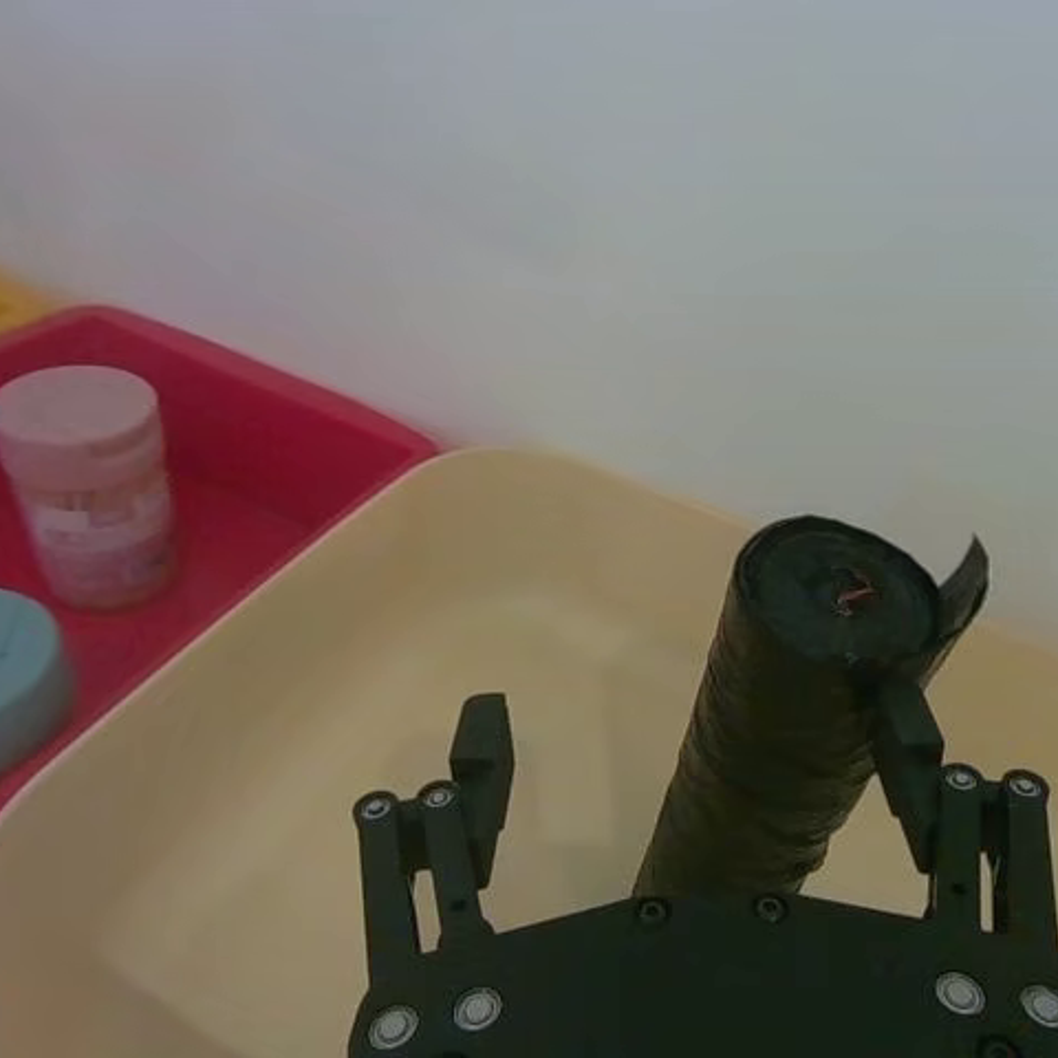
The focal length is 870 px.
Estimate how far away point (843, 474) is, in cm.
30.4
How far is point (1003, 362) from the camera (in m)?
0.263
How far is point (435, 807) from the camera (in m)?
0.146
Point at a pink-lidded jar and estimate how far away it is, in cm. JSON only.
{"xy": [78, 435], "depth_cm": 28.3}
